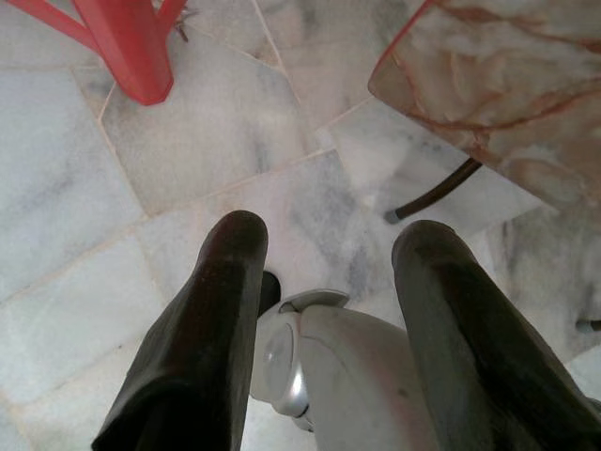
Q: Work out how far the marble floor near (141, 189) is from the camera's viewpoint. Report lengths in cm. No need to be exact. Number only.
A: 60
Q: Estimate how far from the lens point (343, 53) is. Report lengths in cm. No need to be exact. Number only.
A: 68
Q: Find which of point (237, 427) and point (485, 228) lies farther from the camera.
A: point (485, 228)
Q: Which one's nearer, point (577, 43) or point (542, 90)?
A: point (577, 43)
Q: How far does the camera sit from point (552, 325)? Report lengths in cm. No need to be exact. Number only.
A: 76
